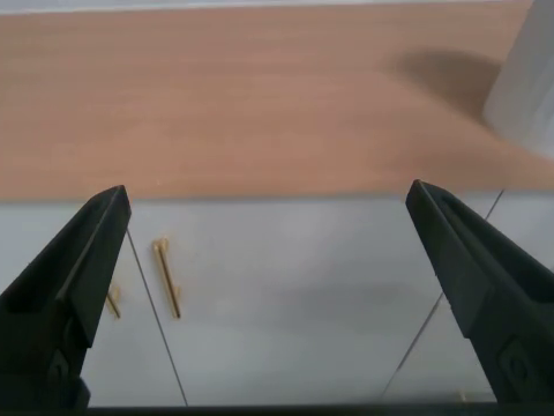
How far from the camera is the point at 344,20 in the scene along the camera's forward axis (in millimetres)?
762

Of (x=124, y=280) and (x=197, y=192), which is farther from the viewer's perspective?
(x=124, y=280)

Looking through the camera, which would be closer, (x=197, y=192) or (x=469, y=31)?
(x=197, y=192)

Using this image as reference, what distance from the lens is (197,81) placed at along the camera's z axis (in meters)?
0.521

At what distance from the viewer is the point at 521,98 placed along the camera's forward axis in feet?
1.287

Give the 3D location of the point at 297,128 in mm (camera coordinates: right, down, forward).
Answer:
(21, -90, 436)

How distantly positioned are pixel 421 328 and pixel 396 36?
50.9cm

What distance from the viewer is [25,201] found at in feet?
1.089

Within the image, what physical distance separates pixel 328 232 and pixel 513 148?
211 millimetres

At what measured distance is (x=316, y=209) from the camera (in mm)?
380

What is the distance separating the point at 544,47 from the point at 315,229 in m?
0.266

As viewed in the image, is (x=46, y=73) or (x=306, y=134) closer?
(x=306, y=134)

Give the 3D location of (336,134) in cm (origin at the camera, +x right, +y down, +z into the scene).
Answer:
(6.5, -8.2, 43.1)

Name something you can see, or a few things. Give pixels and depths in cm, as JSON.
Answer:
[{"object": "desk", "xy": [219, 104], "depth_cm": 47.1}]

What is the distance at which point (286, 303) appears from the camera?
52.0 centimetres

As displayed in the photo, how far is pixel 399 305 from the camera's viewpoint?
552 millimetres

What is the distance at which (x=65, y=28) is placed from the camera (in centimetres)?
68.1

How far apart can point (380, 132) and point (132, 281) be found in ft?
1.135
